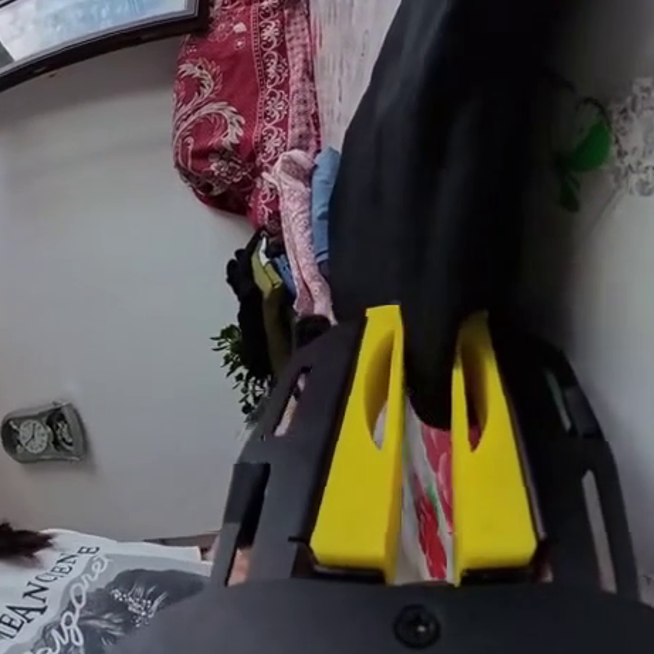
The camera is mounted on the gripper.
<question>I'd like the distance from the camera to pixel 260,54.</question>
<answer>Depth: 123 cm.</answer>
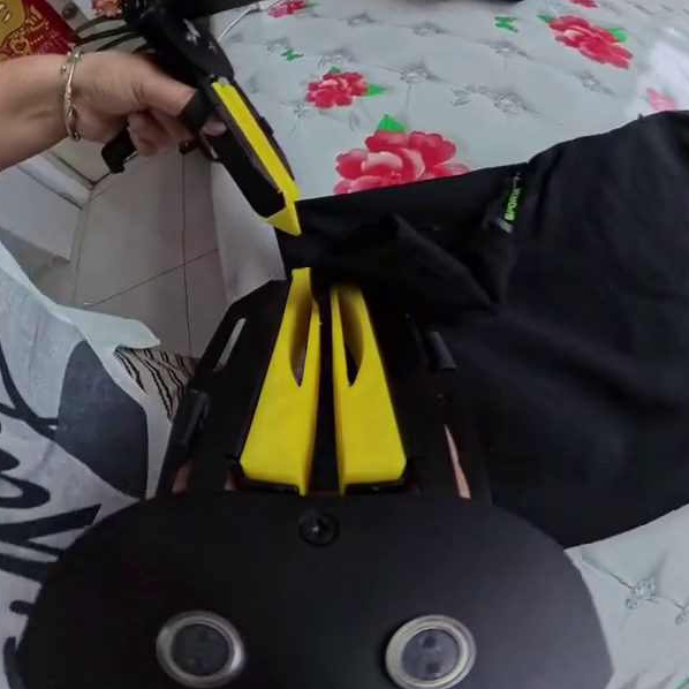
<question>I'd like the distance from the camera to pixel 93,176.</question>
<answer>Depth: 156 cm.</answer>
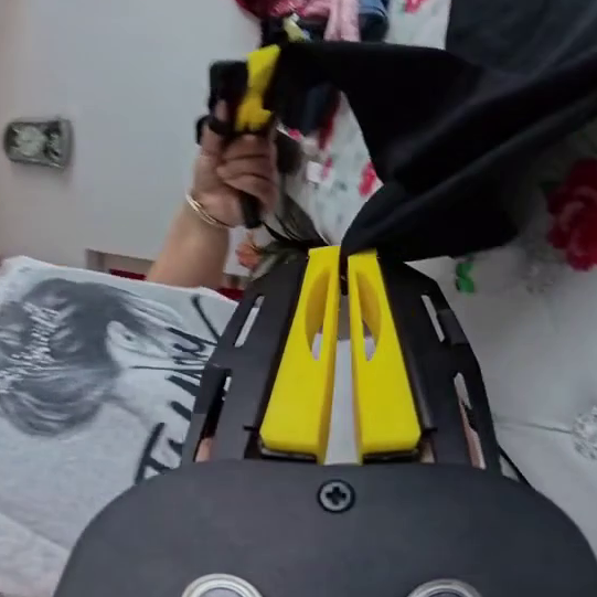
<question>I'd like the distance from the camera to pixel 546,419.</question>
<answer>Depth: 17 cm.</answer>
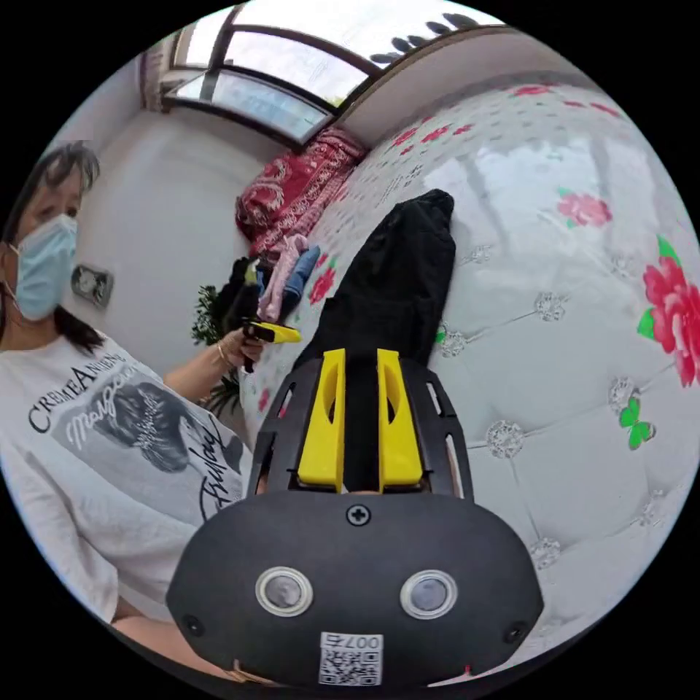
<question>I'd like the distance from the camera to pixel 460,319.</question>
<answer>Depth: 23 cm.</answer>
